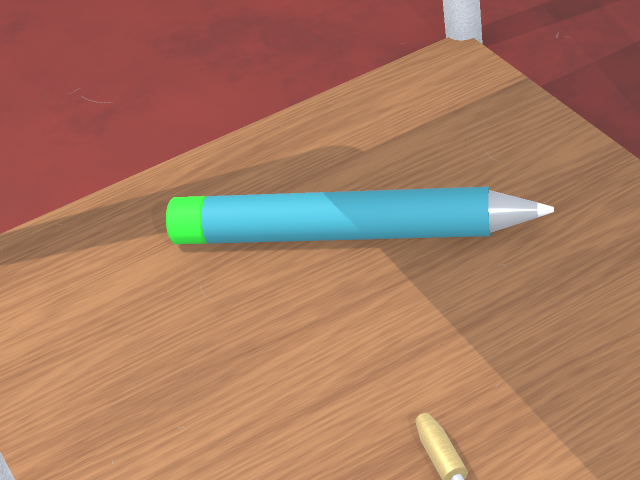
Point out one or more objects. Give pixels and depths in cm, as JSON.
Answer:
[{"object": "marker", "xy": [346, 215], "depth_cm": 42.2}]

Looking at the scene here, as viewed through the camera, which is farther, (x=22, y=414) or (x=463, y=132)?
(x=463, y=132)

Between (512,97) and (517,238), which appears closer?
(517,238)

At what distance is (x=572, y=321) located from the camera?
388 millimetres

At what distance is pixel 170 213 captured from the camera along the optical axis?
17.12 inches

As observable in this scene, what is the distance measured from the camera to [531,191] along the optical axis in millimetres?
439

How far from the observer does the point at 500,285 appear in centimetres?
40.5

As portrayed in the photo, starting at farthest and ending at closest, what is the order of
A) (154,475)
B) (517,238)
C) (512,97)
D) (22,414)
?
(512,97) > (517,238) > (22,414) > (154,475)

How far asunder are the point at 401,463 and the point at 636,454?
6.9 centimetres

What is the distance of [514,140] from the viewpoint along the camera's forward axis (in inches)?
18.25

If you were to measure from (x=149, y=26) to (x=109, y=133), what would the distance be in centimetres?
8.8

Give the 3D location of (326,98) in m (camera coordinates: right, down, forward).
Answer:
(0.003, -0.061, 0.504)

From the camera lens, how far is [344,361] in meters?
0.390

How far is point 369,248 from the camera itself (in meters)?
0.429

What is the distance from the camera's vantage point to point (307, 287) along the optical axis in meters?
0.419

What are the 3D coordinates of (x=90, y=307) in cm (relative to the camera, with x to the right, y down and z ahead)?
(-8.4, 2.5, 42.8)

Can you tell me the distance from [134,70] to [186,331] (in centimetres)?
18.8
